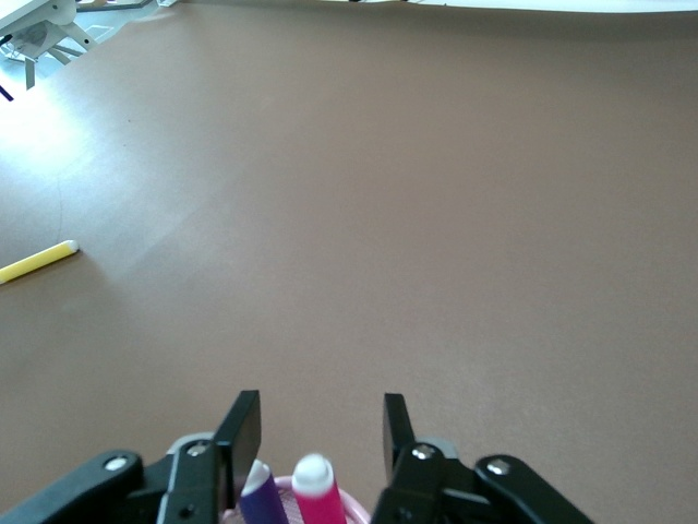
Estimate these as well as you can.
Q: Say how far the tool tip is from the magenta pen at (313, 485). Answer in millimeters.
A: roughly 27 mm
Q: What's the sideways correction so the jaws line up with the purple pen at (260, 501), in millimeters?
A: Maybe 25 mm to the left.
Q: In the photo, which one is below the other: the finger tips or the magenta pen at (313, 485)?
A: The magenta pen at (313, 485) appears below the finger tips in the photo.
